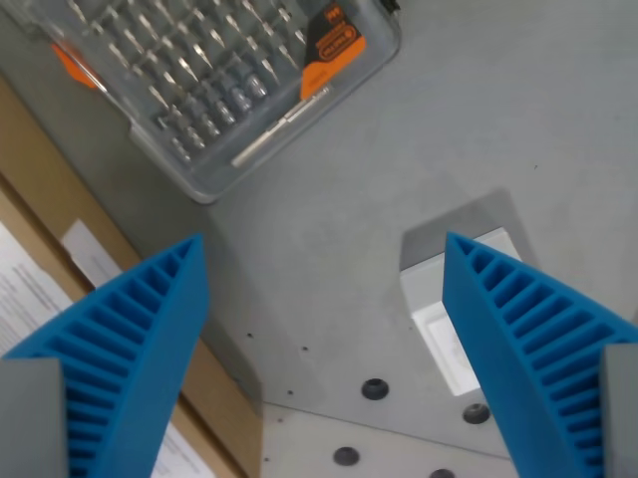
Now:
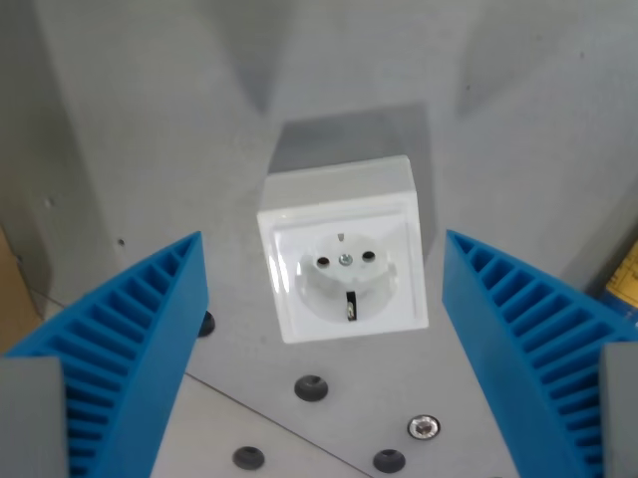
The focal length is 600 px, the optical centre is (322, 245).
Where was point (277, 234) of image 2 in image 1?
[431, 326]
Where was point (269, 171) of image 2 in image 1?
[400, 269]
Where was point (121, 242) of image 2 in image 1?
[305, 349]
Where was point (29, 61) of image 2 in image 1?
[213, 250]
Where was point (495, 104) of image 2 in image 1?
[560, 170]
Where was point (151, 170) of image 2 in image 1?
[314, 294]
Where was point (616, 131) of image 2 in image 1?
out of view
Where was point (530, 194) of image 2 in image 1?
[609, 224]
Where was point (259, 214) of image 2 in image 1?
[412, 313]
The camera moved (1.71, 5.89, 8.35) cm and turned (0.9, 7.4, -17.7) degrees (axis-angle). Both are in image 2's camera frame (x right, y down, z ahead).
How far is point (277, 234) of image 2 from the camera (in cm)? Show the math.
Same point in image 1: (431, 326)
Lens distortion: small
With the camera's turn undone = (431, 326) rotated by (-0.9, -7.4, 17.7) degrees = (323, 352)
Parallax in y = 352 - 234 = 118 px
Pixels from centre = 352 - 245 = 107 px
Depth = (focal length · move down - pixels from centre · move ahead) / parallax = (600 · 5.89 - 107 · 8.35) / 118 = (3534 - 893.45) / 118 = 2640.55 / 118 = 22.4 cm
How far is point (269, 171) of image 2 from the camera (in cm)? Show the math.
Same point in image 1: (400, 269)
Lens distortion: small
With the camera's turn undone = (400, 269) rotated by (-0.9, -7.4, 17.7) degrees = (311, 289)
Parallax in y = 289 - 171 = 118 px
Pixels from centre = 289 - 245 = 44 px
Depth = (focal length · move down - pixels from centre · move ahead) / parallax = (600 · 5.89 - 44 · 8.35) / 118 = (3534 - 367.4) / 118 = 3166.6 / 118 = 26.8 cm
